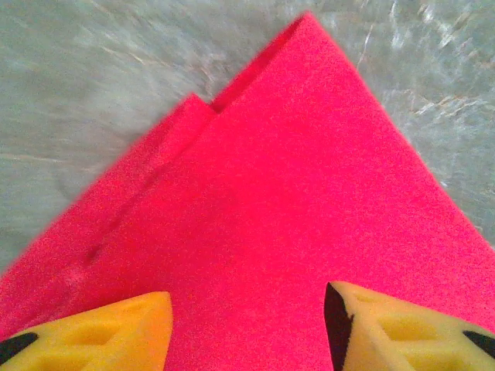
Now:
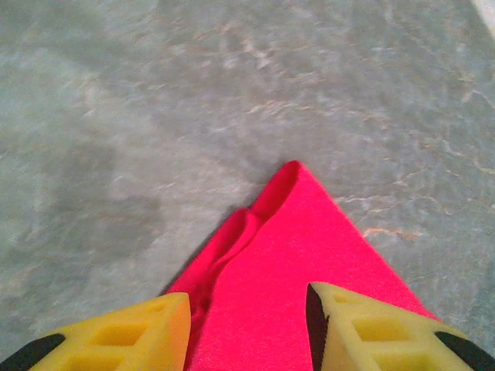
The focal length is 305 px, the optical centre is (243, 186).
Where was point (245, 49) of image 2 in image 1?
[423, 19]
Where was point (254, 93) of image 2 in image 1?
[427, 85]
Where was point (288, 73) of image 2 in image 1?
[482, 54]
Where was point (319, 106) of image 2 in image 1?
out of view
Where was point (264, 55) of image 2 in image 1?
[449, 27]
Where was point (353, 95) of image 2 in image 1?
out of view
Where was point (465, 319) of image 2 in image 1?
out of view
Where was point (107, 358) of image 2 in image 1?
on the gripper
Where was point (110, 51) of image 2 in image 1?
[242, 23]
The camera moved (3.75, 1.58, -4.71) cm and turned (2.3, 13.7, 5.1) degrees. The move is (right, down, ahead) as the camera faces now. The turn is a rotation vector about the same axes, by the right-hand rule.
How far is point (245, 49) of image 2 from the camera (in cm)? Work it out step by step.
Match in image 1: (423, 19)
Lens distortion: small
With the camera's turn undone = (423, 19) rotated by (-2.3, -13.7, -5.1) degrees = (320, 39)
Disparity in x = 320 − 245 = 75 px
Pixels from centre = 320 − 243 = 77 px
Depth = (focal length × move right − pixels from centre × move ahead) ÷ disparity = (305 × 3.75 − 77 × (-4.71)) ÷ 75 = (1143.75 − (-362.67)) ÷ 75 = 1506.42 ÷ 75 = 20.1 cm
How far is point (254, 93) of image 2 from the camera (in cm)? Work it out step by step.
Match in image 1: (427, 85)
Lens distortion: small
With the camera's turn undone = (427, 85) rotated by (-2.3, -13.7, -5.1) degrees = (329, 97)
Disparity in x = 329 − 254 = 75 px
Pixels from centre = 329 − 243 = 86 px
Depth = (focal length × move right − pixels from centre × move ahead) ÷ disparity = (305 × 3.75 − 86 × (-4.71)) ÷ 75 = (1143.75 − (-405.06)) ÷ 75 = 1548.81 ÷ 75 = 20.7 cm
